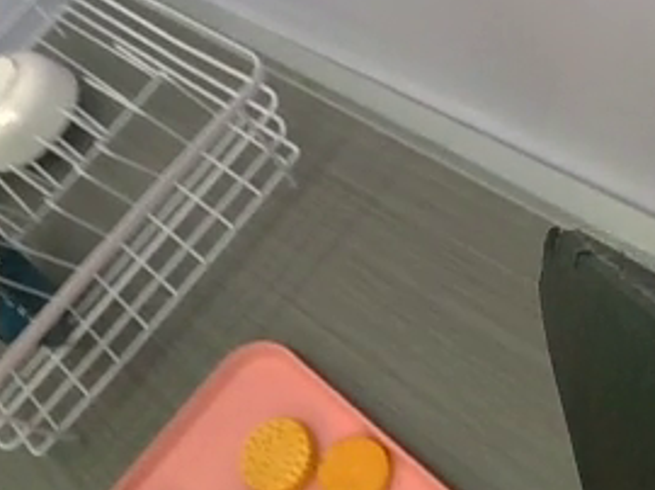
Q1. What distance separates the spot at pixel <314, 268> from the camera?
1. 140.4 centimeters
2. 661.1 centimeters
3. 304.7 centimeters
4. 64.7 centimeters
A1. 4. 64.7 centimeters

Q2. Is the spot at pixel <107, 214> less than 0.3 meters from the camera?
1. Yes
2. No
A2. 2. No

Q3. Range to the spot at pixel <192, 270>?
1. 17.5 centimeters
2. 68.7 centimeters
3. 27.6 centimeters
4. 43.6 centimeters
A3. 2. 68.7 centimeters

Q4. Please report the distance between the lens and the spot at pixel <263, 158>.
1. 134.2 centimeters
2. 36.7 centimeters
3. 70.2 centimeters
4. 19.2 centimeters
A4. 3. 70.2 centimeters

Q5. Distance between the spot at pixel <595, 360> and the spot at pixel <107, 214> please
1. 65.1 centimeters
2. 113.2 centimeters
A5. 1. 65.1 centimeters

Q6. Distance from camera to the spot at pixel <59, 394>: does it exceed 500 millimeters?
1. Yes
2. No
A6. 1. Yes

